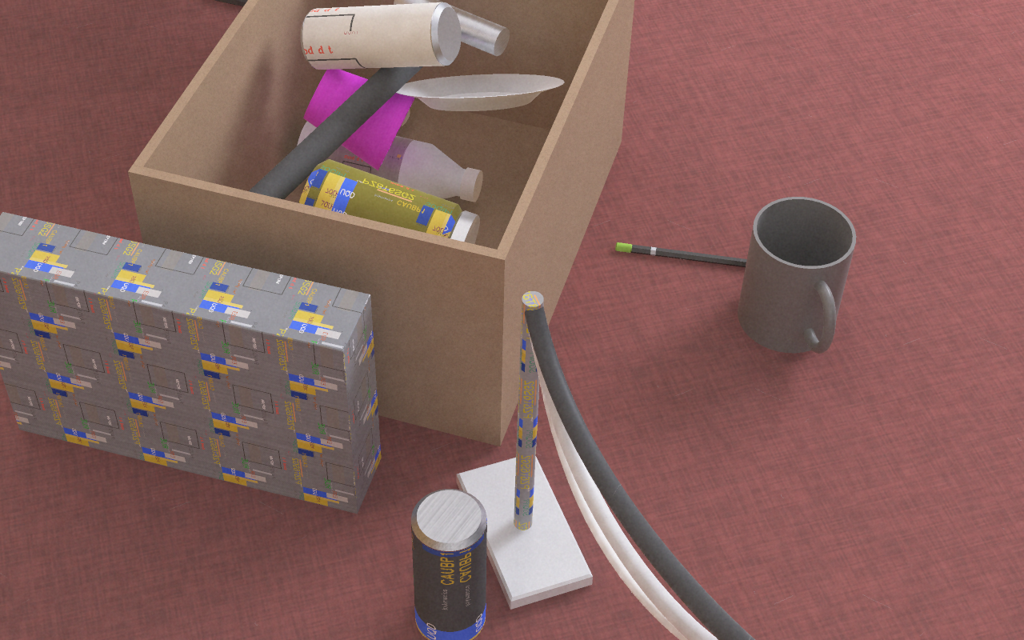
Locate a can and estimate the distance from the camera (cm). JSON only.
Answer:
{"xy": [381, 36], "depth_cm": 135.9}

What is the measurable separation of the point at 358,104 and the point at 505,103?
0.13m

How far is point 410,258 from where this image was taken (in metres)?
1.19

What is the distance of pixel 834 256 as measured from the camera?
1402mm

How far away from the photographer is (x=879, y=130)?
160.5 cm

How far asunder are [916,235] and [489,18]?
45.1cm

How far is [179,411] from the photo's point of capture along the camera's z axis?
1242mm

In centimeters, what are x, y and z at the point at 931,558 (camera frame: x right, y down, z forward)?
(33.0, 18.7, 126.0)

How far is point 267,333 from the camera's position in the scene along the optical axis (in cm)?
114.1

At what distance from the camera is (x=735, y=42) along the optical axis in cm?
169.6

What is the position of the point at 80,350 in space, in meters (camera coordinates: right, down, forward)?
(-0.328, 0.023, 1.220)

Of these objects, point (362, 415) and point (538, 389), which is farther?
point (362, 415)

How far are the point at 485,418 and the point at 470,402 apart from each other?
19mm

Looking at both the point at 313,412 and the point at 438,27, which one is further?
the point at 438,27

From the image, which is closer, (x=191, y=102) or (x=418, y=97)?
(x=191, y=102)

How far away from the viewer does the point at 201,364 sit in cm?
119.0

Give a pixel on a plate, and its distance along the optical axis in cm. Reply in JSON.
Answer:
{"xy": [479, 89], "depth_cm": 148.4}

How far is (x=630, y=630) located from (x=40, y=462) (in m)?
0.50

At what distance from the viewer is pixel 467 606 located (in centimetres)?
115.9
